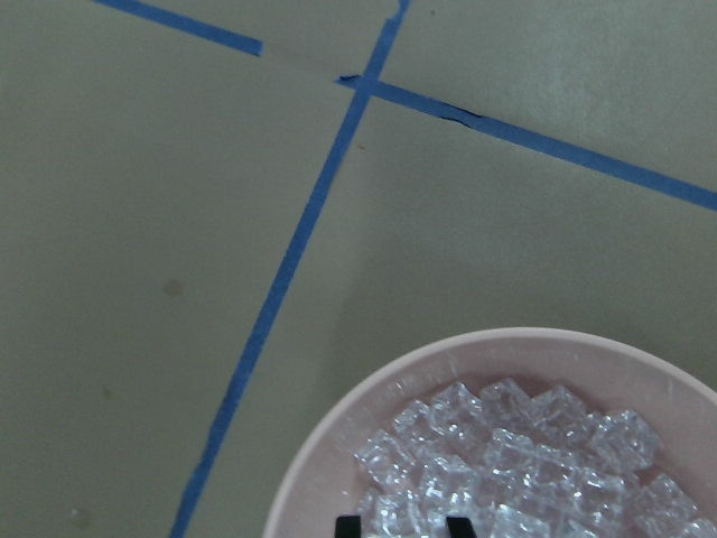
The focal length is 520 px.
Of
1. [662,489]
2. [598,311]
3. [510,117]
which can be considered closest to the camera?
[662,489]

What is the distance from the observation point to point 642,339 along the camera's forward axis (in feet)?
0.918

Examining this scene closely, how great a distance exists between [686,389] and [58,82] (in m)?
0.390

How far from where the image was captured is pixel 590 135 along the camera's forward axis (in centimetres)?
29.8

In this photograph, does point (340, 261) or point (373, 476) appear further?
point (340, 261)

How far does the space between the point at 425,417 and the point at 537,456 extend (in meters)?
0.055

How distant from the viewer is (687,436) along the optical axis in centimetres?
21.0

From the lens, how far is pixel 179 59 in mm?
334

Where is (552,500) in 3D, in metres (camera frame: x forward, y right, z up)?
(0.238, 0.089, -0.107)

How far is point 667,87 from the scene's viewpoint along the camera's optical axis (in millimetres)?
297

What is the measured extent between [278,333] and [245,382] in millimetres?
34

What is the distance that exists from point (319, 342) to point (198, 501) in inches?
4.43

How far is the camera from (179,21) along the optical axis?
0.338 metres

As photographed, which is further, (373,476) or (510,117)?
(510,117)

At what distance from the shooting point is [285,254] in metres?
0.307

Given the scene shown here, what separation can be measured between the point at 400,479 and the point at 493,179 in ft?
0.561

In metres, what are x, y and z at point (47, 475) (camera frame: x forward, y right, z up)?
(0.304, -0.184, -0.123)

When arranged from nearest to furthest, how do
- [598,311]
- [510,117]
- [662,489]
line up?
1. [662,489]
2. [598,311]
3. [510,117]

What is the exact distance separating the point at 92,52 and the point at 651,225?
14.31 inches

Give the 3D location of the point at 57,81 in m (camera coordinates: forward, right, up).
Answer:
(0.342, -0.200, 0.123)

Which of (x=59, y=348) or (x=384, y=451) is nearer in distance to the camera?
(x=384, y=451)

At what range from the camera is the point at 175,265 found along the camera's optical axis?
314 millimetres

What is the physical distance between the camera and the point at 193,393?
30.2 centimetres
